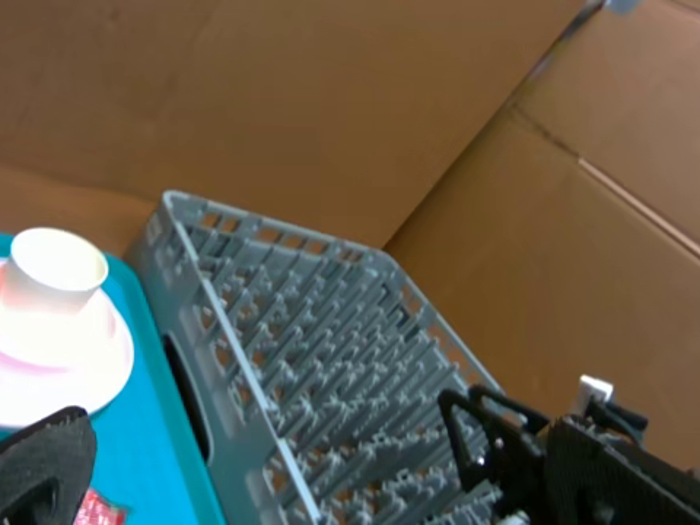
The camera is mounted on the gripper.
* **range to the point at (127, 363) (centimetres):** 43.9
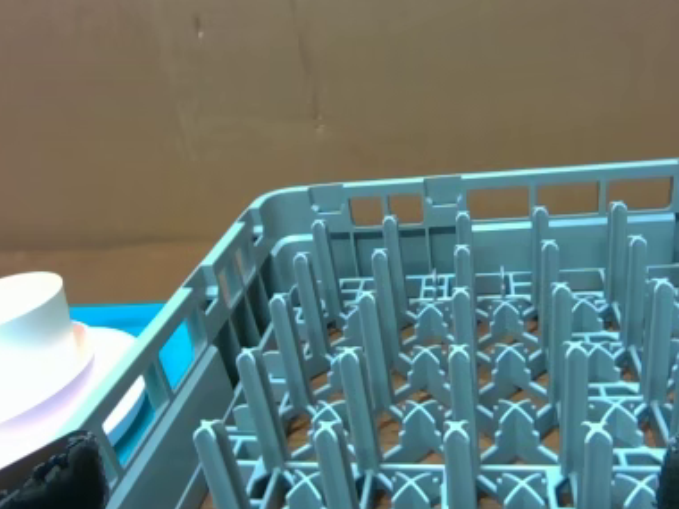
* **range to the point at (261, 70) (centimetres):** 57.3
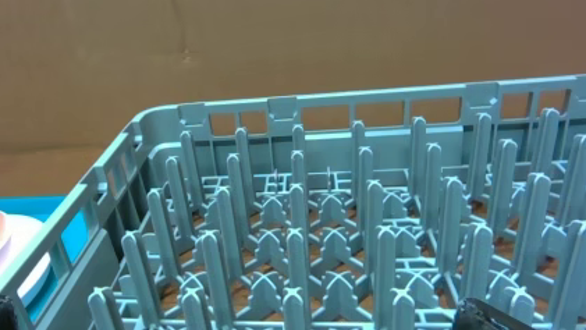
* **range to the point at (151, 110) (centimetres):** 44.8
